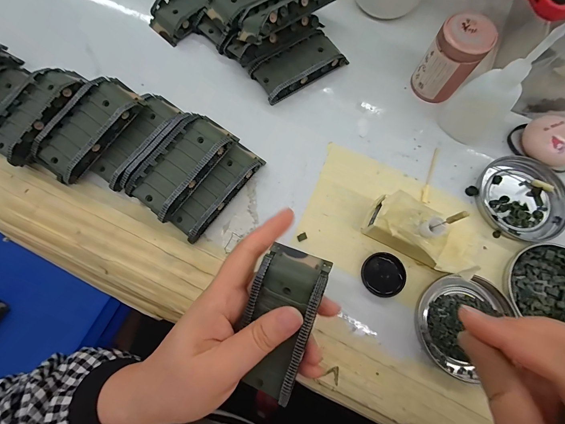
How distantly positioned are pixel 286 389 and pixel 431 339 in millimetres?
129

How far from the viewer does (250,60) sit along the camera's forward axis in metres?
0.285

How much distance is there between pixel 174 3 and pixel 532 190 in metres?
0.411

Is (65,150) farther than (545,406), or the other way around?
(65,150)

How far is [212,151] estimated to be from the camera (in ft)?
0.799

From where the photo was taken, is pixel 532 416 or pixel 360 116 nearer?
pixel 532 416

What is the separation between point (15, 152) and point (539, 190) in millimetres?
464

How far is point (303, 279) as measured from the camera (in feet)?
0.613

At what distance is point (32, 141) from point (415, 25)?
39.8 centimetres

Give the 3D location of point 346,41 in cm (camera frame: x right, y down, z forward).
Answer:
(7.1, -18.8, 31.9)

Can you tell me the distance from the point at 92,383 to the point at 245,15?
0.339 m

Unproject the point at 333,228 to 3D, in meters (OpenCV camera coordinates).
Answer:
(0.046, 0.015, 0.260)

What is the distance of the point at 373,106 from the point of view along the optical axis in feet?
0.966

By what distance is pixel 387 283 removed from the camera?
0.243 m

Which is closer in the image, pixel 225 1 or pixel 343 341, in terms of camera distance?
pixel 343 341

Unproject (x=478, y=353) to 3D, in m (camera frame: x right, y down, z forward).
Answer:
(0.105, 0.076, 0.155)

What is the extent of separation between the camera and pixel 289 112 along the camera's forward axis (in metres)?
0.295

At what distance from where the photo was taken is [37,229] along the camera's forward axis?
25.0cm

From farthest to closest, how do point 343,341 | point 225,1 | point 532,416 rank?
1. point 225,1
2. point 343,341
3. point 532,416

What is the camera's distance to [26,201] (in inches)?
10.06

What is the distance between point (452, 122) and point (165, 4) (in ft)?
1.050

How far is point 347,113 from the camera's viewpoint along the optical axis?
0.960 ft

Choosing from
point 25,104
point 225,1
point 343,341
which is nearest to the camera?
point 343,341
